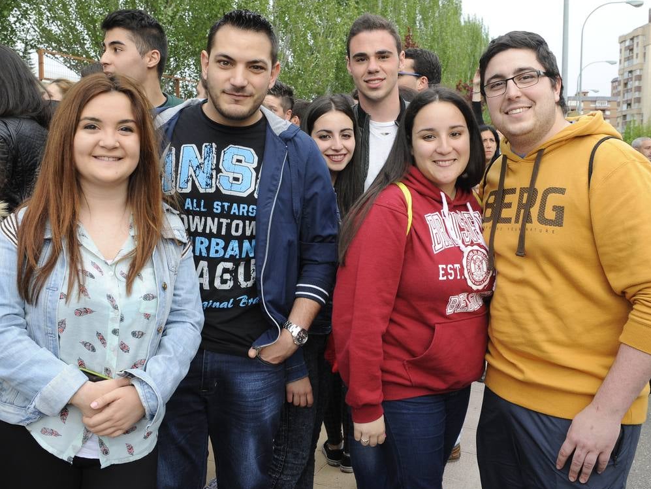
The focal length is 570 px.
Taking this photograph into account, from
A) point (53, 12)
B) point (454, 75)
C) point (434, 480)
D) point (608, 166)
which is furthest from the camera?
point (454, 75)

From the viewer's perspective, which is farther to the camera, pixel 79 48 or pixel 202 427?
pixel 79 48

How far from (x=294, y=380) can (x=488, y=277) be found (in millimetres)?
921

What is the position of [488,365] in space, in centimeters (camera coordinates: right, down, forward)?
(62, 46, 218)

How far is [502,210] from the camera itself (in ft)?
6.82

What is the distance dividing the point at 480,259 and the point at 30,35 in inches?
657

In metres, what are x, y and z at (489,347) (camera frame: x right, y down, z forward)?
(0.62, 0.39, 2.17)

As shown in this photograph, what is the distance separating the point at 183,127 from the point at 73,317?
0.87m

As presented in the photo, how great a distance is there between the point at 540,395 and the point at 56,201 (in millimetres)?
1695

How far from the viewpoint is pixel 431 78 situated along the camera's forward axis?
4.78m

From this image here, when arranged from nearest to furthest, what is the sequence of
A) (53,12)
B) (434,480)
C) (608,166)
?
(608,166)
(434,480)
(53,12)

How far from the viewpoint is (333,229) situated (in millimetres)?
2398

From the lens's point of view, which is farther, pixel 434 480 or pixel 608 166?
pixel 434 480

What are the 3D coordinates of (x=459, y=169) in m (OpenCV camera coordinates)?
(0.52, -0.29, 2.22)

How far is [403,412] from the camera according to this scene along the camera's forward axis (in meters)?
2.14

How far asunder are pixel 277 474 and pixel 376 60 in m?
2.17

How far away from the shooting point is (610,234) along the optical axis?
5.65 ft

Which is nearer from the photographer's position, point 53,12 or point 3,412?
point 3,412

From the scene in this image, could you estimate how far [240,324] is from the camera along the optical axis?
7.38 feet

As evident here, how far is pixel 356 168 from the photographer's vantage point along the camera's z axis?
120 inches

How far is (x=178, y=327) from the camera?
1961mm

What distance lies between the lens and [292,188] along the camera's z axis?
2.30m

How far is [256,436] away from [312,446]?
52cm
